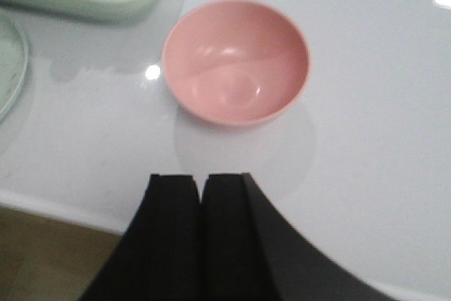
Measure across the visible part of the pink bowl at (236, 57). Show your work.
True size ≈ 13.5 cm
Opposite edges: (162, 62), (309, 62)
Apparent size = 309 − 162 = 147 px
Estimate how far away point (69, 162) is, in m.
0.38
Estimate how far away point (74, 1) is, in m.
0.41
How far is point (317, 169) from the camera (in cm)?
37.3
